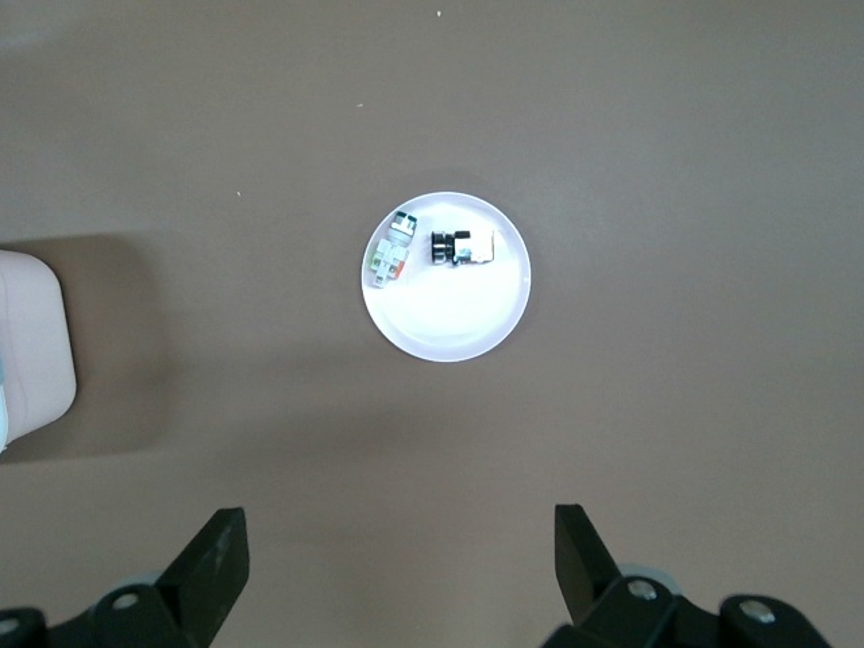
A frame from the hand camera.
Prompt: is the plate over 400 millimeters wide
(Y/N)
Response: N

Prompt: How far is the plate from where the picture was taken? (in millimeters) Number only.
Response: 589

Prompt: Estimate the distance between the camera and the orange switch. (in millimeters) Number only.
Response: 574

